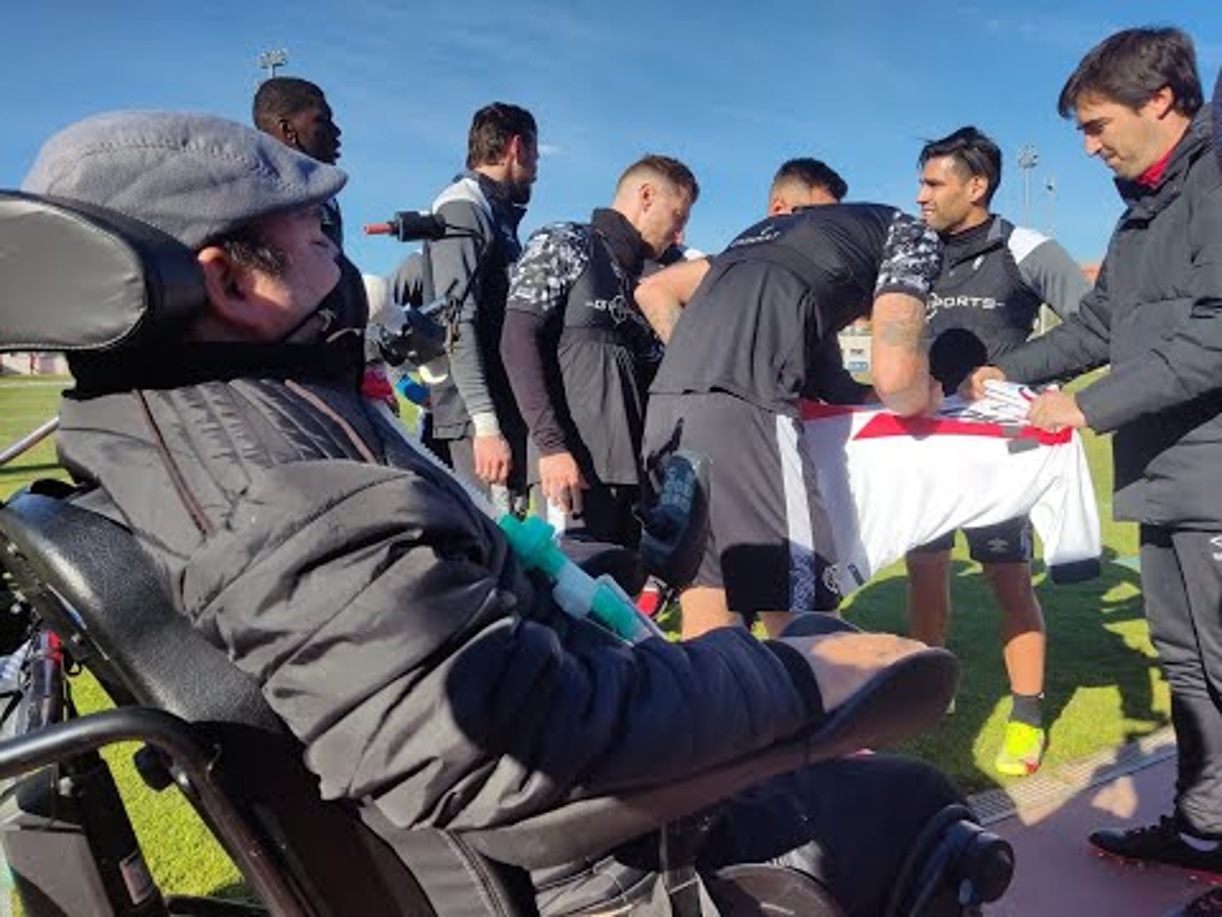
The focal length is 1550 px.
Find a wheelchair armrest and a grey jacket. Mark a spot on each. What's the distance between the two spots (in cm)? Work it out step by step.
Wheelchair armrest: at (693, 793), depth ≈ 130.6 cm
Grey jacket: at (406, 612), depth ≈ 121.3 cm
Gap in the image plane ≈ 28.1 cm
Depth gap = 130.6 - 121.3 = 9.3 cm
Total distance = sqrt(gap in the image plane^2 + depth gap^2) = sqrt(28.1^2 + 9.3^2) = 29.6 cm
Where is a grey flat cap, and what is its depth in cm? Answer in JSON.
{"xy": [179, 171], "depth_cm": 132.5}
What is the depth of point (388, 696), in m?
1.216
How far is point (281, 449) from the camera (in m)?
1.286
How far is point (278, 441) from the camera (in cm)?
129.0
